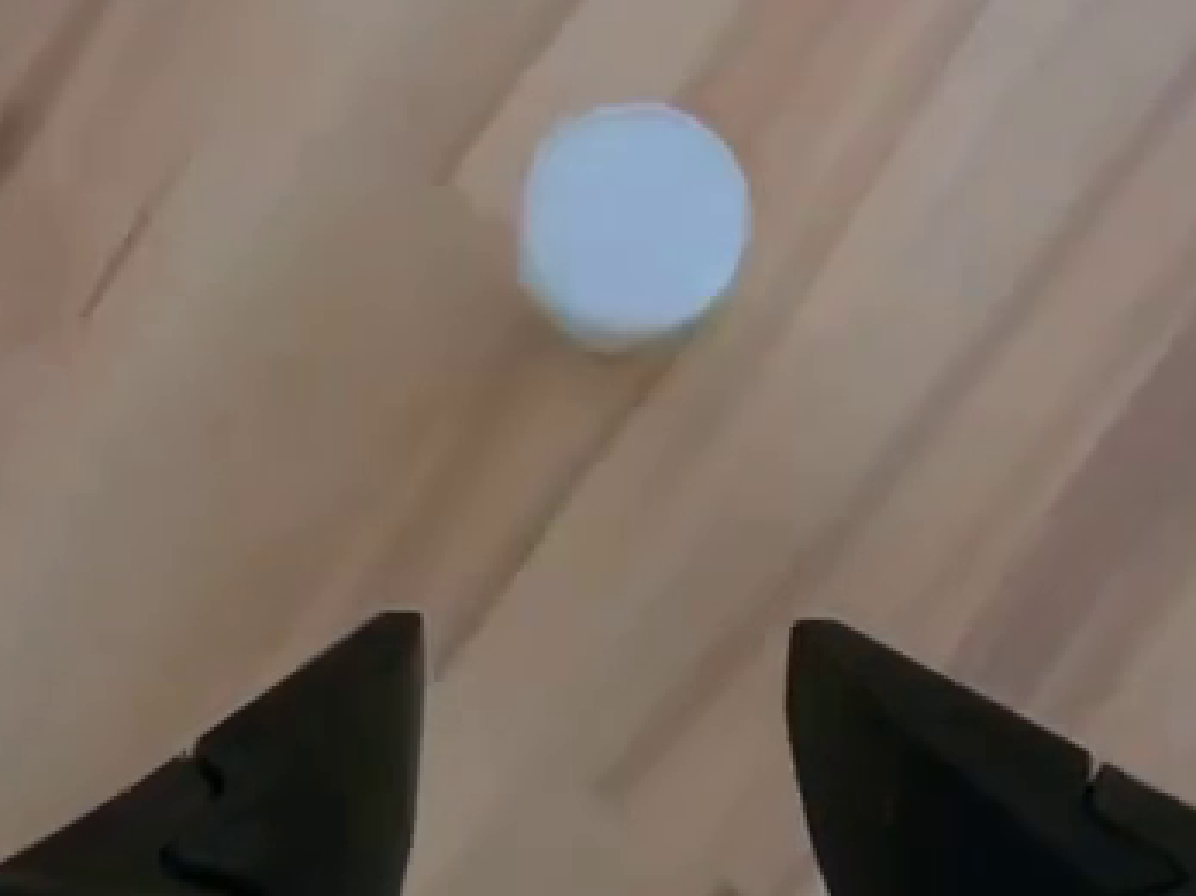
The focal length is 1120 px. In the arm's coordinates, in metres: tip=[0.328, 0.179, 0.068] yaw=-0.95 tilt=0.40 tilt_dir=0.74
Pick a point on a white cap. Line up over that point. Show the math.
White cap: pixel (635, 184)
Where the gripper would land: (610, 620)
Offset right in the picture ≈ 0.002 m
Offset up in the picture ≈ 0.054 m
Picture right, in the arm's axes = (cos(yaw), sin(yaw)) = (cos(-0.95), sin(-0.95)) = (0.582, -0.813)
Picture up, in the arm's axes = (-sin(yaw), cos(yaw)) = (0.813, 0.582)
Move = offset right · picture right + offset up · picture up = 0.002 · (0.582, -0.813) + 0.054 · (0.813, 0.582) = (0.045, 0.030) m
Target = tip + move = (0.328, 0.179) + (0.045, 0.030) = (0.373, 0.209) m
Length of the move = √(0.045² + 0.030²) = 0.054 m
Lined up to begin with (within 0.02 m)? 0.054 ≥ 0.02, so no
